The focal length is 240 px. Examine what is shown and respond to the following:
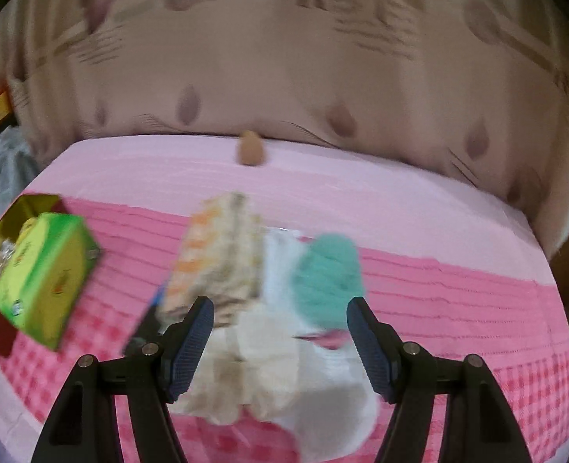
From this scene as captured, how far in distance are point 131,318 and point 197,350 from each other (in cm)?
14.2

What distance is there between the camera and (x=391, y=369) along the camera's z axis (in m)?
0.068

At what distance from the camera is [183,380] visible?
6.7 centimetres

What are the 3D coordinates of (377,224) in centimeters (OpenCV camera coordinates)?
(11.2, -0.9, 27.7)

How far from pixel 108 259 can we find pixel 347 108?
387 millimetres

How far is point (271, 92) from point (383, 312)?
0.352 meters

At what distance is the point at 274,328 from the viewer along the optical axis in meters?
0.142

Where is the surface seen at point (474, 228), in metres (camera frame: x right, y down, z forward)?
(0.295, -0.007, 0.287)

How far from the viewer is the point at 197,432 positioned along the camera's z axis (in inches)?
4.64

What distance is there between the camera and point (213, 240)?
0.183 metres

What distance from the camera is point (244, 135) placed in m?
0.332

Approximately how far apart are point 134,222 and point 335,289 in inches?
9.75

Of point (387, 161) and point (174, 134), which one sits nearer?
point (387, 161)

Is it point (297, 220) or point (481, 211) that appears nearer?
point (297, 220)

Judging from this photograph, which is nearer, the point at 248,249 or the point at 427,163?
the point at 248,249

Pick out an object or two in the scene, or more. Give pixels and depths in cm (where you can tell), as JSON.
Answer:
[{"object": "beige cloth", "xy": [258, 360], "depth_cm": 12.4}, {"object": "orange-and-white checked cloth", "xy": [213, 258], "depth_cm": 16.7}, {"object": "tray", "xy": [28, 203]}]

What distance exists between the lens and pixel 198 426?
122 millimetres

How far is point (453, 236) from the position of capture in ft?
0.893
